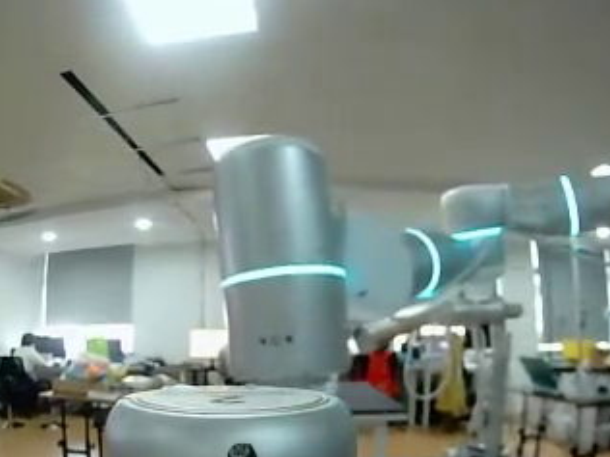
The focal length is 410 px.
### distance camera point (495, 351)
Roughly 2.123 m.

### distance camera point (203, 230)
Roughly 5.114 m.

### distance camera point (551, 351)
Roughly 4.364 m.

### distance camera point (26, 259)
Roughly 5.090 m.

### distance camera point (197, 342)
Roughly 4.782 m.

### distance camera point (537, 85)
Roughly 2.410 m.

